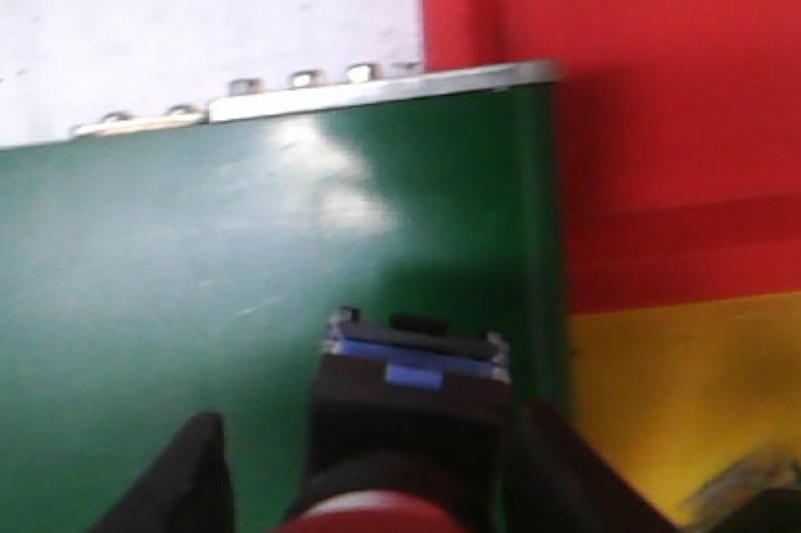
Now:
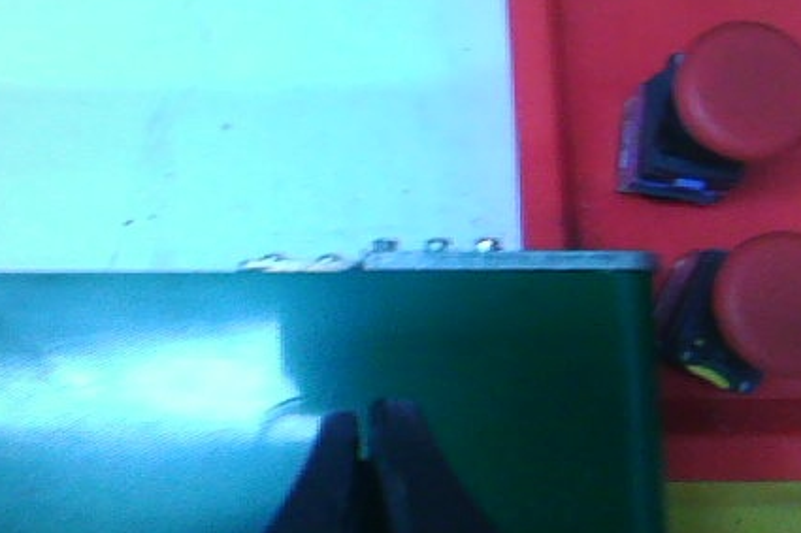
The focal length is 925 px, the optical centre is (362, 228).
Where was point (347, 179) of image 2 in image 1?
[227, 5]
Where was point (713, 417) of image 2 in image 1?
[653, 231]
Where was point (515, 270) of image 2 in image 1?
[388, 101]
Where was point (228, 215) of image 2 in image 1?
[99, 63]
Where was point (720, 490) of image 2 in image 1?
[670, 306]
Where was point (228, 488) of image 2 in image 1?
[88, 380]
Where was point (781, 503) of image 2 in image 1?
[739, 313]
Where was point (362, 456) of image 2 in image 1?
on the gripper
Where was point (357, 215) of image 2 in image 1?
[242, 46]
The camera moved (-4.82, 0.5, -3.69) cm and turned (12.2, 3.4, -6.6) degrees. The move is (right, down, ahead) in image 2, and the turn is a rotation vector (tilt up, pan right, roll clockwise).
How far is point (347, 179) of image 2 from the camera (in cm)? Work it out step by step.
Match in image 1: (227, 5)
Lens distortion: small
Corrected for the turn = (227, 5) rotated by (-12.2, -3.4, 6.6) degrees = (190, 188)
Parallax in x = 190 - 347 = -157 px
Pixels from centre = 190 - 362 = -172 px
Depth = (focal length * move right - pixels from centre * move ahead) / parallax = (925 * (-4.82) - (-172) * (-3.69)) / (-157) = (-4458.5 - 634.68) / (-157) = -5093.18 / (-157) = 32.4 cm
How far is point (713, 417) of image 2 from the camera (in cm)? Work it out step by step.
Match in image 1: (653, 231)
Lens distortion: small
Corrected for the turn = (653, 231) rotated by (-12.2, -3.4, 6.6) degrees = (587, 460)
Parallax in x = 587 - 713 = -126 px
Pixels from centre = 587 - 362 = 225 px
Depth = (focal length * move right - pixels from centre * move ahead) / parallax = (925 * (-4.82) - 225 * (-3.69)) / (-126) = (-4458.5 - (-830.25)) / (-126) = -3628.25 / (-126) = 28.8 cm
